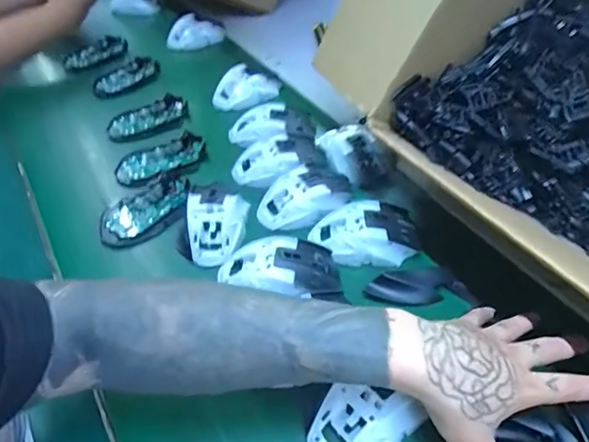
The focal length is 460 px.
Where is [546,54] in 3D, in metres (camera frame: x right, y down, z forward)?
(0.240, -0.158, 0.442)

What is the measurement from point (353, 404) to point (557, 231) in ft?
0.80

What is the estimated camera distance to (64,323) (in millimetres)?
283

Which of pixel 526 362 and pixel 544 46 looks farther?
pixel 544 46

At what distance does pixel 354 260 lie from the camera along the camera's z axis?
18.46 inches

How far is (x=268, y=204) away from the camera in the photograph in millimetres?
524

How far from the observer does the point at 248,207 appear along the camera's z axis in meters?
0.52

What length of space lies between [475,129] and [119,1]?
83.5 centimetres

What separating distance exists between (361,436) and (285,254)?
0.17 m

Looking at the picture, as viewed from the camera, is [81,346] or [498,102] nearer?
[81,346]

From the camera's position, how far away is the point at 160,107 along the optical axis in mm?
675

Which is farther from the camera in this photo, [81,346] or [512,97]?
[512,97]

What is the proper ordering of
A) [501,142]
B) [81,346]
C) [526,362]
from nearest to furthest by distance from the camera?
[81,346]
[526,362]
[501,142]

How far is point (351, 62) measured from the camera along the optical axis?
2.083ft

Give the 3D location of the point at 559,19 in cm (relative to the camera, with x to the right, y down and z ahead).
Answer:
(24.9, -18.9, 43.5)

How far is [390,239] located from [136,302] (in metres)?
0.27

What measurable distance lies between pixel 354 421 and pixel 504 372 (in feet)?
0.37

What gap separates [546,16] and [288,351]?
39.8cm

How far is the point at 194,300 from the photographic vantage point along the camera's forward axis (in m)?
0.31

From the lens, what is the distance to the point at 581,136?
0.44 metres

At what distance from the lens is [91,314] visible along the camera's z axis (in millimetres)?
291

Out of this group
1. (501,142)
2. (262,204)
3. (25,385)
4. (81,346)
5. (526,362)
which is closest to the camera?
(25,385)

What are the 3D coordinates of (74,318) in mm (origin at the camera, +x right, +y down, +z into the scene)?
(-136, 60, 286)
